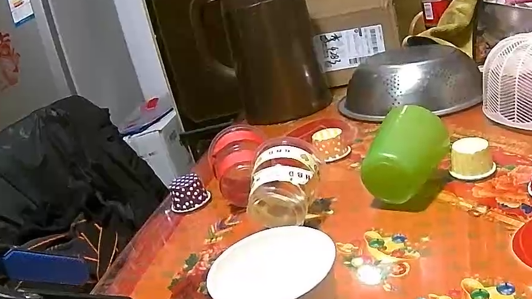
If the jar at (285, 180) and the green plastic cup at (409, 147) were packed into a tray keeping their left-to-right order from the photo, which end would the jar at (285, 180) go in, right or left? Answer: Left.
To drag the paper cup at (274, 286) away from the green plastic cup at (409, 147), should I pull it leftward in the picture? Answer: Yes.
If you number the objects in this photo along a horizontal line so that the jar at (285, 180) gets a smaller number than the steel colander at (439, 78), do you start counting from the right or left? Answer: Left.
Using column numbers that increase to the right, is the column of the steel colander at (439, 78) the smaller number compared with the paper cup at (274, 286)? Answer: No.
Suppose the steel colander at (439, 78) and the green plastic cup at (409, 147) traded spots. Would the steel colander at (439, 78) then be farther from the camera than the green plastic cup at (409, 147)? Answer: No.
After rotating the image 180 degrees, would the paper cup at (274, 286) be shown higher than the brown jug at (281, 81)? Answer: Yes.
